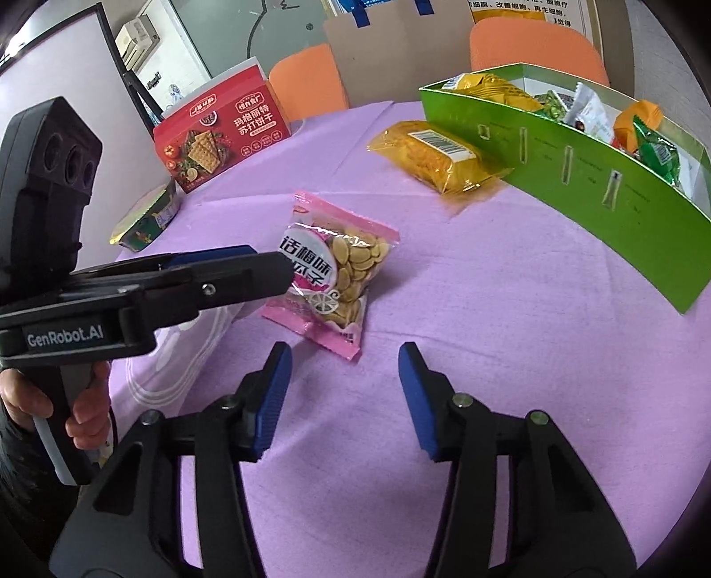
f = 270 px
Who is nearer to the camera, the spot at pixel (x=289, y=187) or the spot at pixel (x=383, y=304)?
The spot at pixel (x=383, y=304).
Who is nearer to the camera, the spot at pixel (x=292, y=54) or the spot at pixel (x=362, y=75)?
The spot at pixel (x=362, y=75).
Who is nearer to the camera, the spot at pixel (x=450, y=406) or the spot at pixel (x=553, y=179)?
The spot at pixel (x=450, y=406).
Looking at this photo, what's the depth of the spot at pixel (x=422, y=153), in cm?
18.1 cm.
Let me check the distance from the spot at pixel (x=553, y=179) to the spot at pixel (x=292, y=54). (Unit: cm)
124.4 cm.
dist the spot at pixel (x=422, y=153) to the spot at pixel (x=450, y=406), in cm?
17.3 cm.
